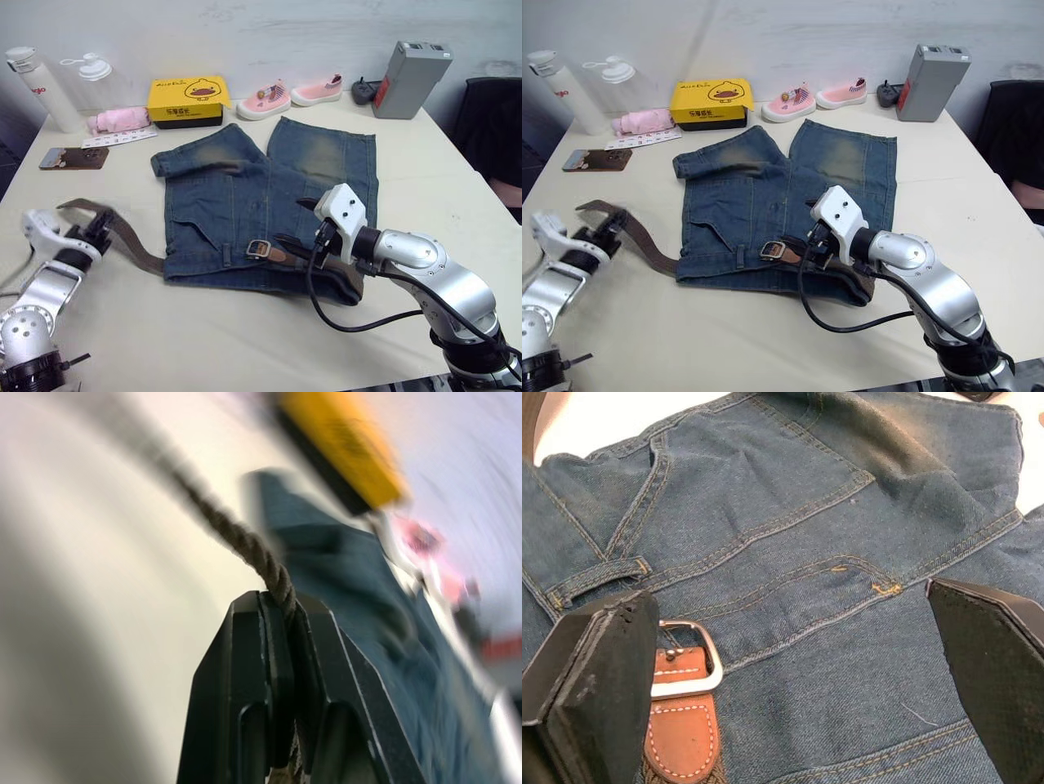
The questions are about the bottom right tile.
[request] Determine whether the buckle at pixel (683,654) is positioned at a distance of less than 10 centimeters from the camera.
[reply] no
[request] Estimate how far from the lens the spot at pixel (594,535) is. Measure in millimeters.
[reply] 232 millimeters
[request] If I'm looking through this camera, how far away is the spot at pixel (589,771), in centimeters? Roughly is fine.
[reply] 6 centimeters
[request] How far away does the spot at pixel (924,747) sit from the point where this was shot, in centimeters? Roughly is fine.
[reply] 18 centimeters
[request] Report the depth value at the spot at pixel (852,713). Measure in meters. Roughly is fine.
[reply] 0.19 meters
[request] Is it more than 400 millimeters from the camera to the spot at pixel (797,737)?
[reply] no
